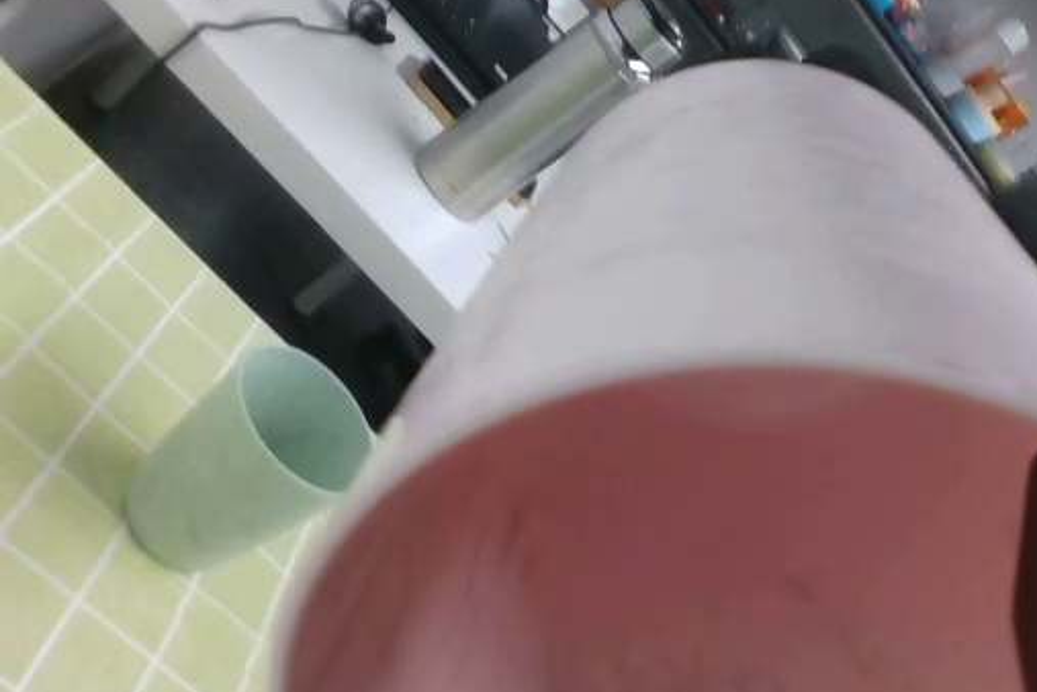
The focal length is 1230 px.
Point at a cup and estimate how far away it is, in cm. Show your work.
Location: (189, 502)
Edge pixels: (189, 412), (299, 522)
Apparent size = √((299 − 189)² + (522 − 412)²) = 156 px
True size ≈ 6.9 cm
Distance = focal length × true size ÷ apparent size = 1230 × 6.9 ÷ 156 = 54.4 cm
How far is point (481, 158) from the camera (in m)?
0.915
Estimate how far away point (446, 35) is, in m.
1.128
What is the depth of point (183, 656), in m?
0.548
